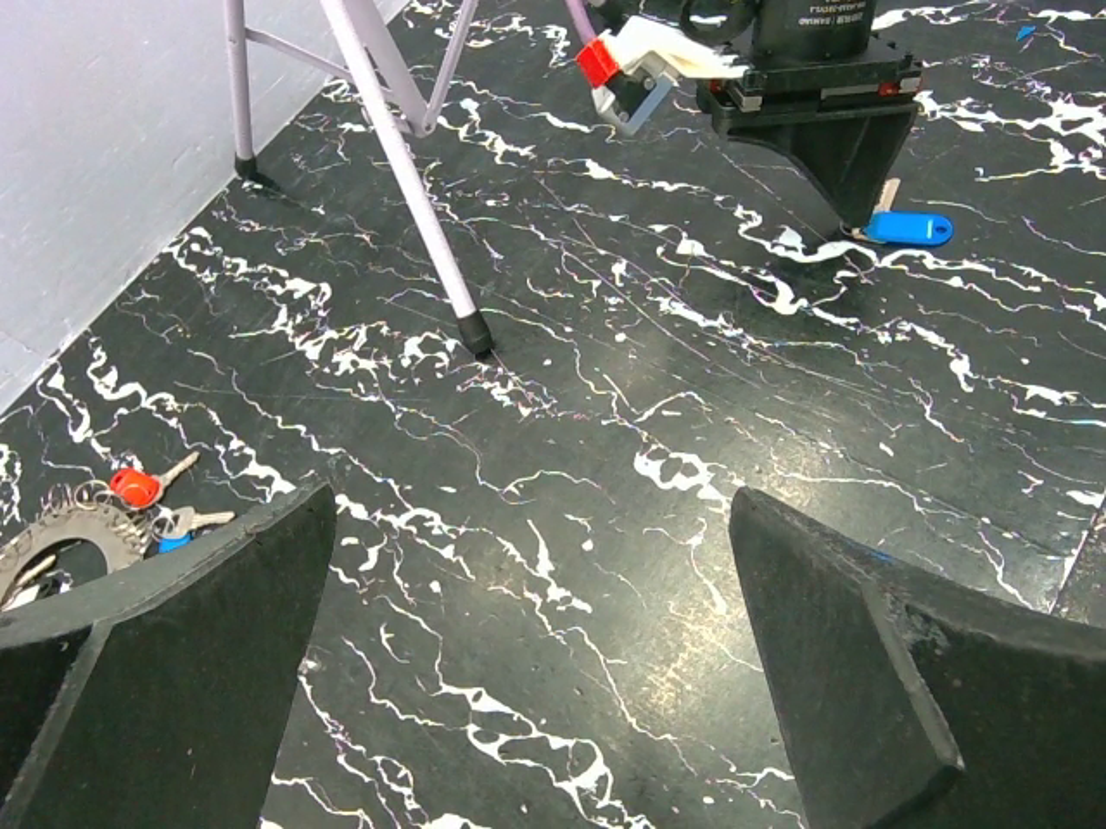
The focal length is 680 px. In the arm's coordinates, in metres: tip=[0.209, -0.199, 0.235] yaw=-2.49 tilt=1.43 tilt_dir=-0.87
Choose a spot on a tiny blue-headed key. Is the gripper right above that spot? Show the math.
Tiny blue-headed key: pixel (889, 228)
Going straight down, the gripper lands at: (658, 681)
Gap right in the image ~ 0.162 m
Gap up in the image ~ 0.249 m
Image right, in the arm's axes = (cos(yaw), sin(yaw)) = (cos(-2.49), sin(-2.49)) = (-0.795, -0.606)
Image up, in the arm's axes = (-sin(yaw), cos(yaw)) = (0.606, -0.795)
Move = gap right * image right + gap up * image up = 0.162 * (-0.795, -0.606) + 0.249 * (0.606, -0.795) = (0.022, -0.296) m
Target = tip + move = (0.209, -0.199) + (0.022, -0.296) = (0.231, -0.495) m
Distance to move = sqrt(0.022**2 + (-0.296)**2) = 0.297 m
Lined up (within 0.02 m)? 0.297 >= 0.02, so no
